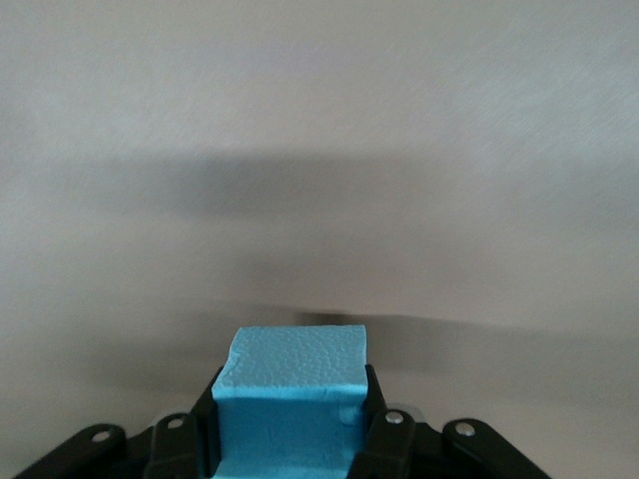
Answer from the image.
Is the block at (x=290, y=384) nearer the camera than the surface at (x=601, y=48) is? Reply YES or NO.

YES

How far into the scene is the surface at (x=520, y=37), counting from the camera?

Roughly 0.153m from the viewpoint.

is the surface at (x=590, y=350) more distant from the lens than the surface at (x=134, y=457)
Reply YES or NO.

YES

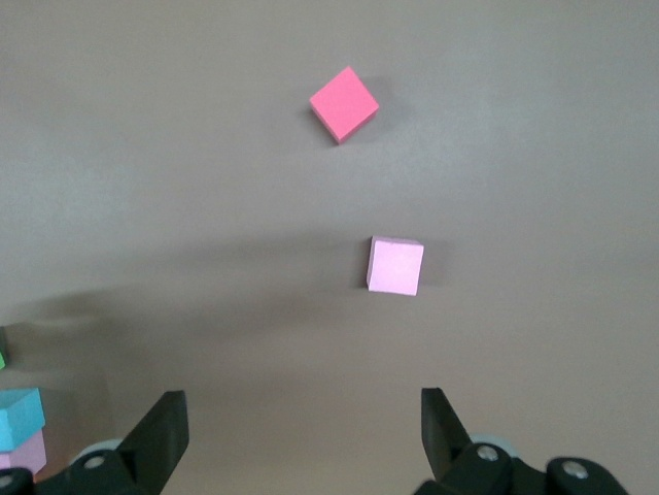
How far into the scene is the surface at (x=38, y=113), counting from the camera?

Roughly 0.533m from the viewpoint.

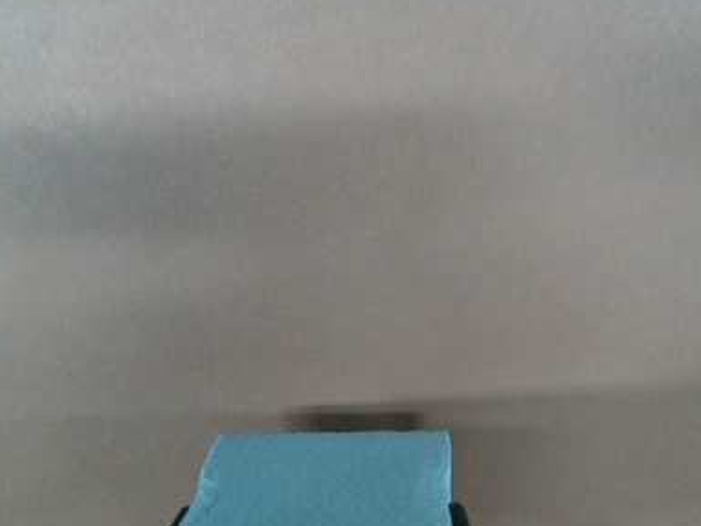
How far into the scene is the light blue block at (x=320, y=510), counting from the camera?

Roughly 0.129m from the viewpoint.

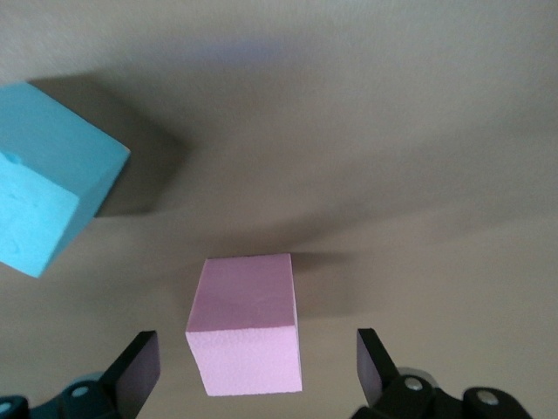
How far into the scene is the surface at (x=221, y=227), counting from the camera?

Roughly 0.218m from the viewpoint.

